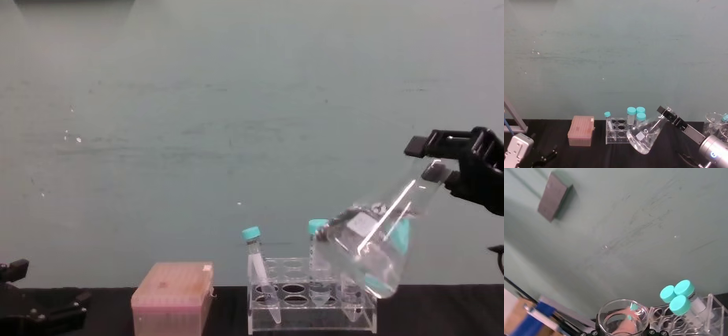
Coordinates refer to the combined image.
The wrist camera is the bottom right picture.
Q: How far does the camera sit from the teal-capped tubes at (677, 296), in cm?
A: 30.5 cm
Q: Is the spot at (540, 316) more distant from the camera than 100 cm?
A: no
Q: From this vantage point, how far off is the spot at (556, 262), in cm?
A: 125.0 cm
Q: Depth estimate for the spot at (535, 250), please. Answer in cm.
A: 127.8 cm
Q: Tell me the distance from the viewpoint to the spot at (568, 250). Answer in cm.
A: 108.4 cm
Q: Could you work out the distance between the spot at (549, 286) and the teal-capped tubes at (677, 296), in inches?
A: 59.7 in
